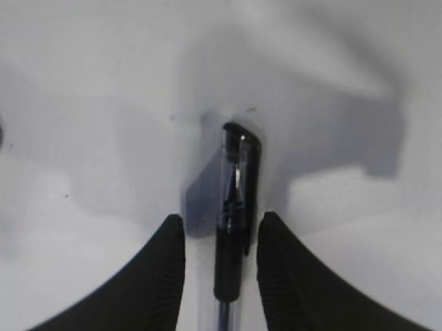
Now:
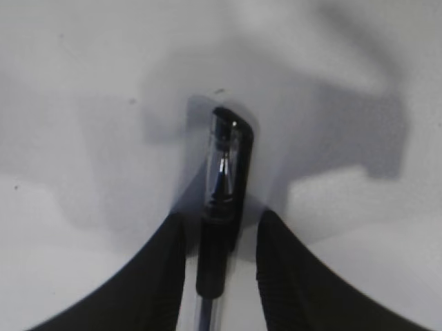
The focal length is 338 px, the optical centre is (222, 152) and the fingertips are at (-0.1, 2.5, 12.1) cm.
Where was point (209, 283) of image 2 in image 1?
[226, 287]
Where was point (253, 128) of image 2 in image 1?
[261, 139]
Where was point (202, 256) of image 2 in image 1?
[218, 260]
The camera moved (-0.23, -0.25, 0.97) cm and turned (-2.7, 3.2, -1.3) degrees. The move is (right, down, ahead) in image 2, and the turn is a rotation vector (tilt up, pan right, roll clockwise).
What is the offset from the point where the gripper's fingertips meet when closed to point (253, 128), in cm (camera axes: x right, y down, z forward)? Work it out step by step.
Match in image 1: (261, 139)
Lens distortion: small
With the camera's turn undone = (261, 139) rotated by (2.7, -3.2, 1.3) degrees = (243, 124)
Shift in x = 243 - 253 = -10 px
Pixels from centre = 243 - 222 = 21 px
Depth = (focal length · move right - pixels from centre · move ahead) / shift = (338 · (-0.23) - 21 · 0.97) / (-10) = (-77.74 - 20.37) / (-10) = -98.11 / (-10) = 9.8 cm
Right of the camera = (x - centre x) · depth / focal length = (253 - 222) · 9.8 / 338 = 0.9 cm
Down from the camera = (y - centre y) · depth / focal length = (128 - 152) · 9.8 / 338 = -0.7 cm
From the fingertips = (right, down, depth) - fingertips = (0.9, -0.7, 9.8) - (-0.1, 2.5, 12.1) = (1.0, -3.2, -2.3) cm
Is that point where the fingertips would close? no
